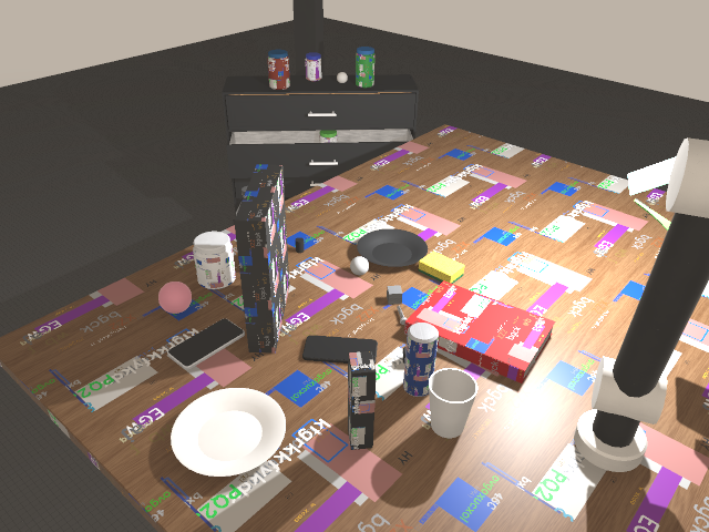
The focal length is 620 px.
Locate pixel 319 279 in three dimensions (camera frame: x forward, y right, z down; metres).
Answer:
(1.391, -0.079, 0.031)

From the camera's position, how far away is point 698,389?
3.679 ft

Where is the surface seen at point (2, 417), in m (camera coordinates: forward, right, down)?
(2.023, -1.155, 0.497)

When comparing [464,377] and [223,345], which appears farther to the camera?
[223,345]

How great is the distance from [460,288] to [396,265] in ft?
0.573

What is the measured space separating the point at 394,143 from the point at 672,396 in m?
1.548

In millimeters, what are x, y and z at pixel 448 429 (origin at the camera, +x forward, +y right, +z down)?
(1006, 153, 267)

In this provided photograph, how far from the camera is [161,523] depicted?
0.887 metres

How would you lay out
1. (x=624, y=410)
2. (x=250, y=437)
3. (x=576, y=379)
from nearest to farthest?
(x=624, y=410) < (x=250, y=437) < (x=576, y=379)

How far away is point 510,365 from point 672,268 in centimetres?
44.4

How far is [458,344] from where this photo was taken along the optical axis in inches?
46.09

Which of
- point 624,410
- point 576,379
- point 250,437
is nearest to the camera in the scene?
point 624,410

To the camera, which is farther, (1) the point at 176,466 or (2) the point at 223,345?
(2) the point at 223,345

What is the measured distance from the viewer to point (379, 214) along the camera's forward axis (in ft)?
5.391

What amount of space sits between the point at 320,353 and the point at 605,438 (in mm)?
516

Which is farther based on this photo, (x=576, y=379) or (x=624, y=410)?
(x=576, y=379)

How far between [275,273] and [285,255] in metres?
0.134

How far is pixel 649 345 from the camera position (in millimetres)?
819

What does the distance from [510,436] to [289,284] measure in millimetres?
587

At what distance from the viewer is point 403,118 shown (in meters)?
2.487

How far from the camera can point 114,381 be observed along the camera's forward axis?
1.120 metres

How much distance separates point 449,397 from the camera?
1.048 meters

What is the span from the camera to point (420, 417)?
1.059 metres
